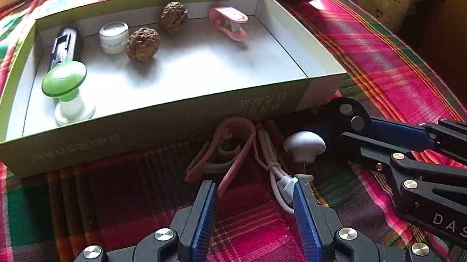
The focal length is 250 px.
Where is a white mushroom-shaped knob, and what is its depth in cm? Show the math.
Pixel: (305, 145)
Edges: (293, 157), (316, 134)
Size in the image = sqrt((316 - 293)^2 + (157 - 134)^2) = 33 px
Real size ≈ 2.0 cm
Distance from the camera = focal length * real size / size in the image = 250 * 2.0 / 33 = 15.2 cm
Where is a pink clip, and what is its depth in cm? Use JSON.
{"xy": [225, 19], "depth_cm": 22.0}
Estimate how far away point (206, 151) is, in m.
0.131
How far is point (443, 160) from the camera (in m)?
0.193
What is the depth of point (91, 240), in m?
0.098
